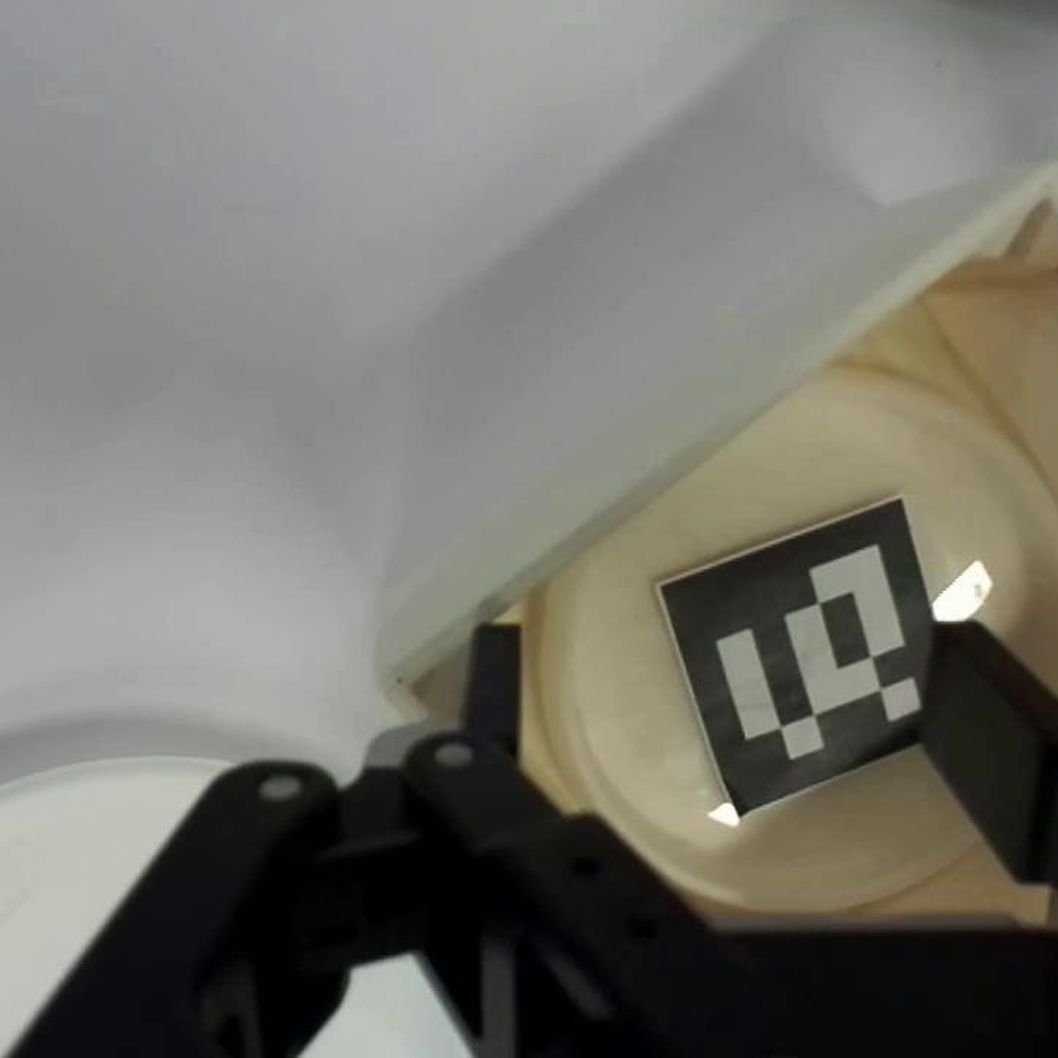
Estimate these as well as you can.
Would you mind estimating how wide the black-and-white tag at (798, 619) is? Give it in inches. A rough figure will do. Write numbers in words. Two inches.
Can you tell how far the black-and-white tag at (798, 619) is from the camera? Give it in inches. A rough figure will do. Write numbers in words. Nine inches.
